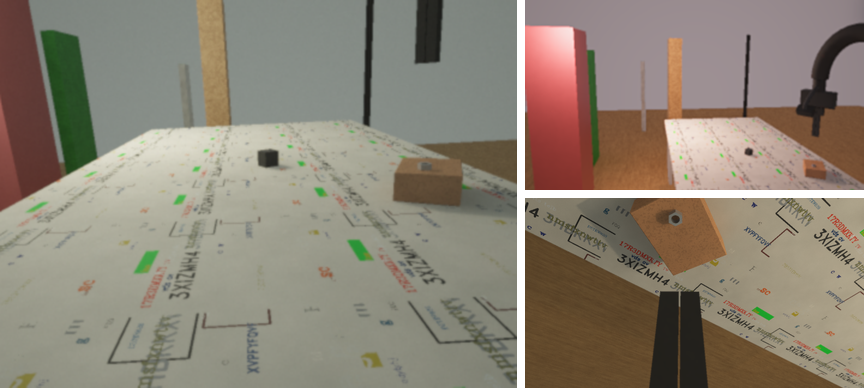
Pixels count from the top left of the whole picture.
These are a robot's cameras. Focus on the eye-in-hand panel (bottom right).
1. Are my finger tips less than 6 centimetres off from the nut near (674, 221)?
No
